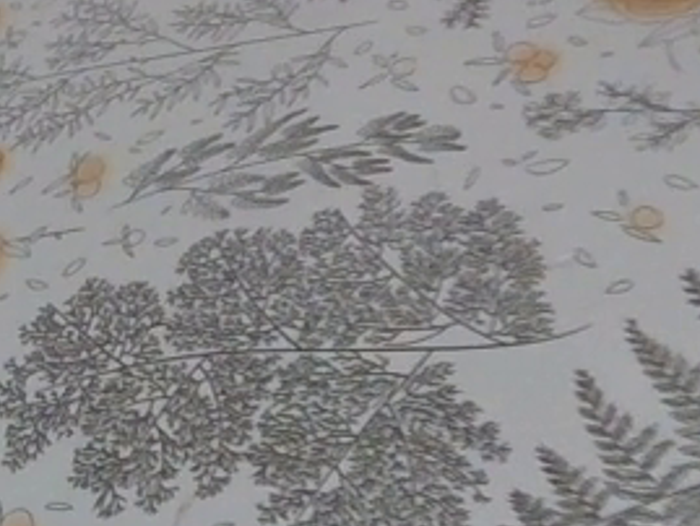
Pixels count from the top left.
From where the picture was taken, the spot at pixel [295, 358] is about twenty-seven centimetres away.
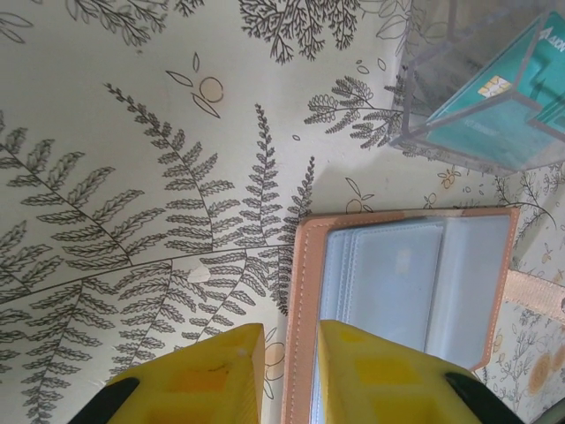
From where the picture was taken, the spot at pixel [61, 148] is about nine centimetres away.
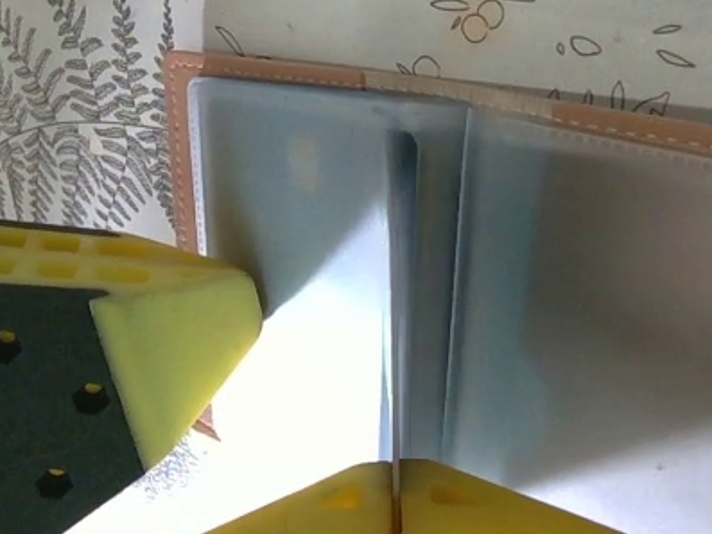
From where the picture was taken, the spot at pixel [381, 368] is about fourteen centimetres away.
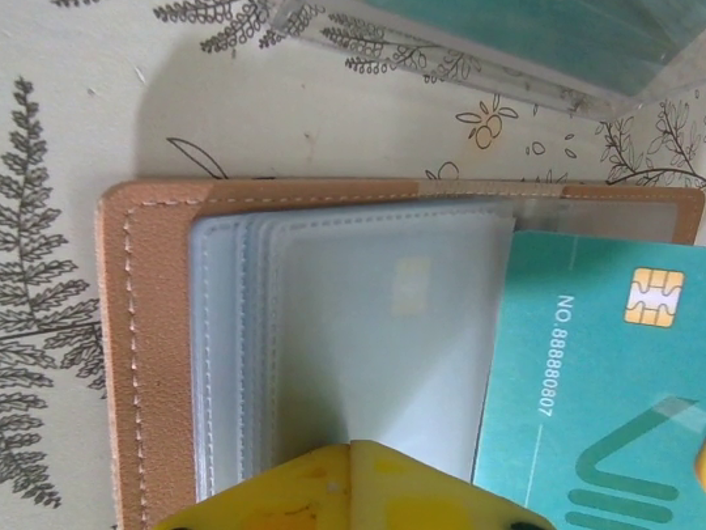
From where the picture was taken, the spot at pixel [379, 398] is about nine centimetres away.
